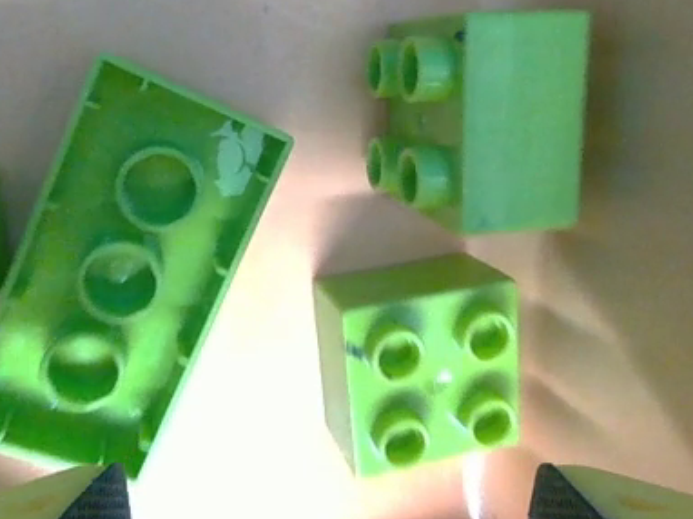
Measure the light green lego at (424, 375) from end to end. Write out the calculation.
Physical size ≈ 3.4 cm
Opposite edges: (405, 265), (439, 458)
Apparent size = √((439 − 405)² + (458 − 265)²) = 196 px
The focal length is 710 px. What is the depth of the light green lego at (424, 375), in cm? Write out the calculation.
Distance from the camera = focal length × physical size / apparent size = 710 × 3.4 / 196 = 12.3 cm
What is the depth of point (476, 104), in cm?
10.0
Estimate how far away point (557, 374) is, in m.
0.12
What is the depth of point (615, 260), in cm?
10.9
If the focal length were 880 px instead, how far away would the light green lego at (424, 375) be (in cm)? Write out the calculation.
Distance from the camera = focal length × physical size / apparent size = 880 × 3.4 / 196 = 15.3 cm
